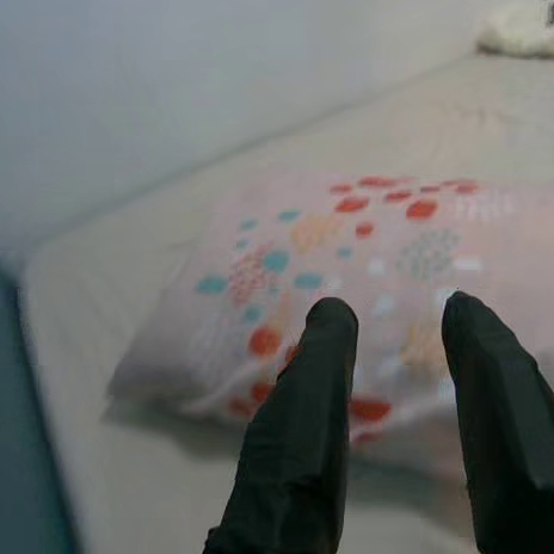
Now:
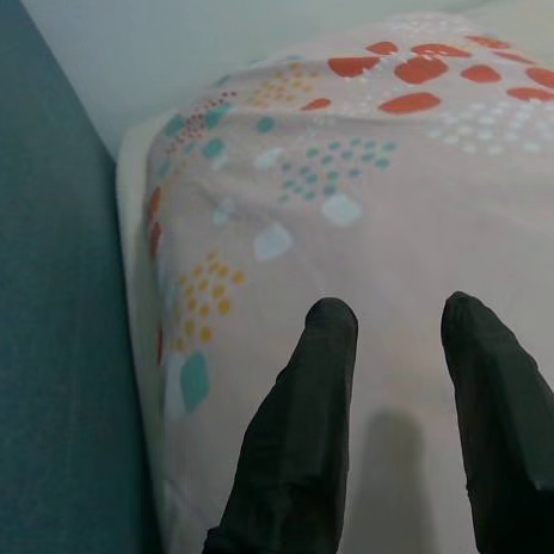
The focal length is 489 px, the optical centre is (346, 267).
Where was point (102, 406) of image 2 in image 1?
[39, 510]
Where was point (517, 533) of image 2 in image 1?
on the gripper
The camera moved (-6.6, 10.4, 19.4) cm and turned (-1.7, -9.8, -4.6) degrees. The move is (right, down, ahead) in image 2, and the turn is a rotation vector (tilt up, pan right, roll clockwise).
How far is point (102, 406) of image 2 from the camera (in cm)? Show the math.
Match in image 1: (39, 510)
Lens distortion: small
With the camera's turn undone = (39, 510) rotated by (1.7, 9.8, 4.6) degrees = (133, 453)
Parallax in y = 453 − 406 = 47 px
Pixels from centre = 453 − 267 = 186 px
Depth = (focal length × move down − pixels from centre × move ahead) ÷ parallax = (489 × 10.4 − 186 × 19.4) ÷ 47 = (5085.6 − 3608.4) ÷ 47 = 1477.2 ÷ 47 = 31.4 cm
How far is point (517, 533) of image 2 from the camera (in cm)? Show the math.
Match in image 1: it moves with the camera, so can't triangulate
Estimated depth ≈ 6.3 cm
